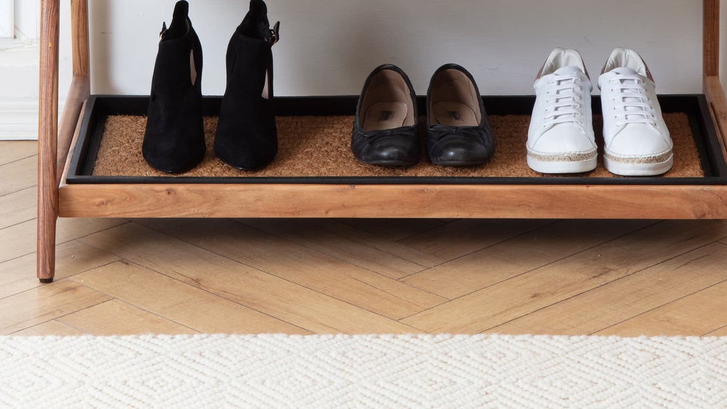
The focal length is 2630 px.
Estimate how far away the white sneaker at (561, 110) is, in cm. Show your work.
Edge pixels: (562, 48), (561, 173)
True size parallel to the image plane ≈ 16.7 cm
Apparent size = √((562 - 561)² + (173 - 48)²) = 125 px
Distance from the camera = focal length · true size / apparent size = 2630 · 16.7 / 125 = 351.4 cm
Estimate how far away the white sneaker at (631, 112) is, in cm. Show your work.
Edge pixels: (629, 49), (638, 176)
True size parallel to the image plane ≈ 17.1 cm
Apparent size = √((638 - 629)² + (176 - 49)²) = 127 px
Distance from the camera = focal length · true size / apparent size = 2630 · 17.1 / 127 = 354.1 cm
